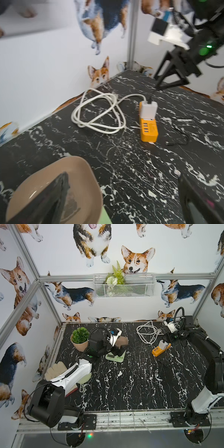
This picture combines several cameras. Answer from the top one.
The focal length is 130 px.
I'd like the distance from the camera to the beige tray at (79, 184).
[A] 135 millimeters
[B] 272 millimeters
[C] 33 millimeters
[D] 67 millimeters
B
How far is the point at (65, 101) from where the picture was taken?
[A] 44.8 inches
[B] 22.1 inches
B
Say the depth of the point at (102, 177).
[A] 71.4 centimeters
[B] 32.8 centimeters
B
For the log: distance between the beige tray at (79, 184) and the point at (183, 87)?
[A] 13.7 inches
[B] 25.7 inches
B
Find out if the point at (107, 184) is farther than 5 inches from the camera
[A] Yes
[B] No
A
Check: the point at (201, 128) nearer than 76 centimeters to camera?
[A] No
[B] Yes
B
